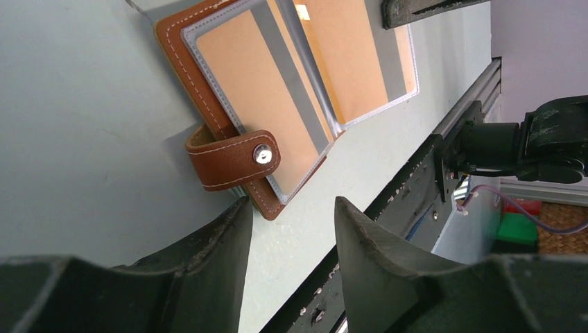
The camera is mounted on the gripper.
Say the depth of the surface at <10, 130>. Report lengths in centimetres. Use a full sentence.
The camera is separated from the surface at <10, 130> by 9 cm.
farther from camera: the surface at <68, 132> or the surface at <21, 315>? Use a full sentence.
In terms of distance to the camera, between the surface at <68, 132> and the surface at <21, 315> the larger belongs to the surface at <68, 132>.
Looking from the camera, how much further away is the surface at <445, 116> than the surface at <272, 129> in centimetres? Use a full sentence.
Taking the surface at <272, 129> as the reference, the surface at <445, 116> is farther away by 25 cm.
Length of the straight line joining the surface at <362, 202> and the surface at <68, 132> in centimetres? Use a full sentence.
The estimated distance from the surface at <68, 132> to the surface at <362, 202> is 20 cm.
What is the distance between the camera and the surface at <362, 202> in centimetres? Use a full sentence.
The camera sees the surface at <362, 202> at a depth of 24 cm.
How far is the surface at <336, 13> from where the picture was taken in centimetres? Use a full sentence.
The estimated depth of the surface at <336, 13> from the camera is 15 cm.
